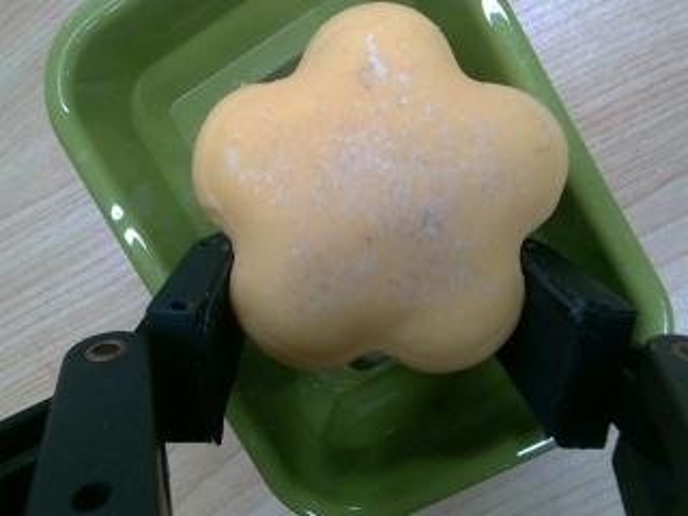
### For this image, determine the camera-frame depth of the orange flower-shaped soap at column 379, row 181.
I'd say 74mm.

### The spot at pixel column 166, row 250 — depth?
The camera is 94mm from the spot at pixel column 166, row 250.

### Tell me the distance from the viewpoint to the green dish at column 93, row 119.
It's about 98mm away.

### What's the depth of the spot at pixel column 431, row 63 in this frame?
Its depth is about 77mm.

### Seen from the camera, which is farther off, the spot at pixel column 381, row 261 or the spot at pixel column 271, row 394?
The spot at pixel column 271, row 394 is the more distant one.

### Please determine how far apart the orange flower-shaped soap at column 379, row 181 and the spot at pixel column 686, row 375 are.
Looks like 49mm.

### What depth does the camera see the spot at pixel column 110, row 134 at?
103mm from the camera.

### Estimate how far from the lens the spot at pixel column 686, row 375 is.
64mm, roughly.

